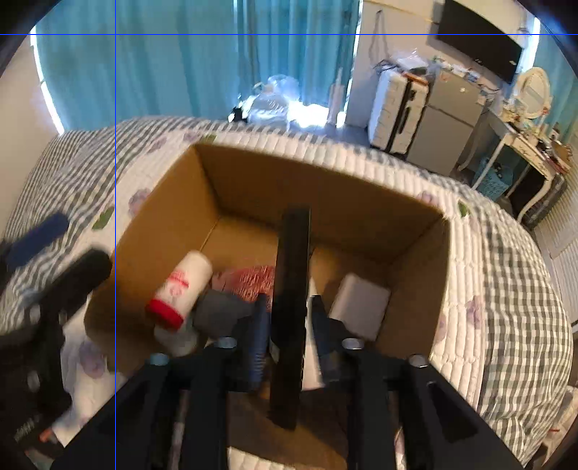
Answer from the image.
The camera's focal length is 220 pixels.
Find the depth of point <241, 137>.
~31.3 centimetres
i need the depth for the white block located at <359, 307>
~18.8 centimetres
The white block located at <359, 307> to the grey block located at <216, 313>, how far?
~12.4 centimetres
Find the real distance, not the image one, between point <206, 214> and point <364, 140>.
~173.0 centimetres
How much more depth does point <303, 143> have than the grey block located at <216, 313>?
~14.1 centimetres
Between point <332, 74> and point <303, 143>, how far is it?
~170.9 centimetres
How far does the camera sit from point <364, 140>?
~159.7 centimetres
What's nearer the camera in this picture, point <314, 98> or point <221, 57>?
point <221, 57>
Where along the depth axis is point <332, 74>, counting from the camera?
~143.0 centimetres
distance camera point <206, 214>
~23.0 centimetres
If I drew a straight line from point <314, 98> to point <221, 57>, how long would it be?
~89.1 centimetres
